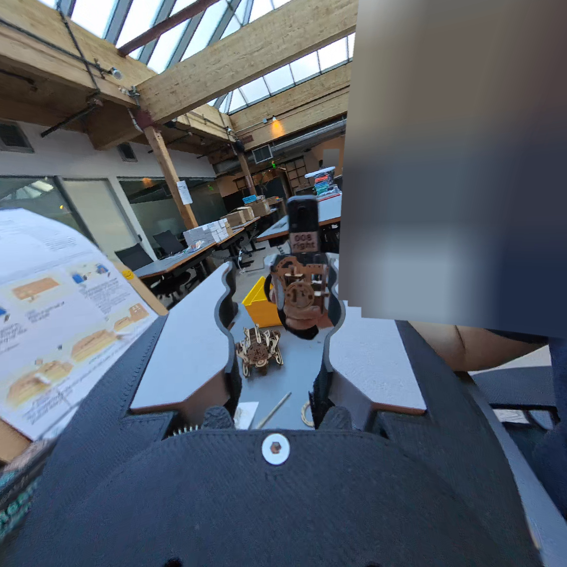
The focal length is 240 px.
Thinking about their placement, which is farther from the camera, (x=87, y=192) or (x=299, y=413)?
(x=87, y=192)

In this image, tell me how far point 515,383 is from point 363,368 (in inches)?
23.77

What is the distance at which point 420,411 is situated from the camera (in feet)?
0.199

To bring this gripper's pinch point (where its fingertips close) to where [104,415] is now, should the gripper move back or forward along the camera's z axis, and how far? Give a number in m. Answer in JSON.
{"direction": "back", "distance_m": 0.092}

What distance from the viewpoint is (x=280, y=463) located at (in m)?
0.049

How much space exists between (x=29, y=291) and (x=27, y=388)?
6.16 inches

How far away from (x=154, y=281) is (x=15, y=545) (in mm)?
2773

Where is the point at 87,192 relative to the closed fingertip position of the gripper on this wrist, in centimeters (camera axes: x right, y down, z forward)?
(-360.3, -164.8, 421.6)

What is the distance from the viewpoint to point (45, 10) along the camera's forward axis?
2906mm

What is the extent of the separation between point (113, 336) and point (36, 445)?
0.201m

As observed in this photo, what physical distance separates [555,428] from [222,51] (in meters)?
5.203

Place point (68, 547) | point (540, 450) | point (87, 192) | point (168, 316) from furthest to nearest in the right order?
point (87, 192) > point (540, 450) > point (168, 316) > point (68, 547)

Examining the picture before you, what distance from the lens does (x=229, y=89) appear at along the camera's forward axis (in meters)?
3.932

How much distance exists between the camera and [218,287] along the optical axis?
0.108 m

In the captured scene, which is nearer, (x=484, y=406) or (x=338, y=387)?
(x=338, y=387)

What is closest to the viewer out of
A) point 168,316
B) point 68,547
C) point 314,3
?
point 68,547

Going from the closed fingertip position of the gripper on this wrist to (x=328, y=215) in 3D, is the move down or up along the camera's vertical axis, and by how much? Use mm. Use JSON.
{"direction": "up", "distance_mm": 559}

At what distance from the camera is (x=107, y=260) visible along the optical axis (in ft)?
1.723

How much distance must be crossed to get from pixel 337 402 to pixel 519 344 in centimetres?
40.0

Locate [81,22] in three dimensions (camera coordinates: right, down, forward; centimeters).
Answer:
(-297.7, -386.2, 351.3)

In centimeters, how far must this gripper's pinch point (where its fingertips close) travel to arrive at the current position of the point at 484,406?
40.8

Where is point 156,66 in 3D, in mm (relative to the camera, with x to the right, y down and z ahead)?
(-2631, -4511, 4934)

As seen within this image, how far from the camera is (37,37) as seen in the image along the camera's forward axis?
2676 millimetres

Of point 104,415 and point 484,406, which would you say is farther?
point 484,406

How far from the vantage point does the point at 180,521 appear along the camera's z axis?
0.041 metres

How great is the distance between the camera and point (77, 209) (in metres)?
4.134

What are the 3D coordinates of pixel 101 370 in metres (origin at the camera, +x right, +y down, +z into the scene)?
(-0.322, 0.154, 0.421)
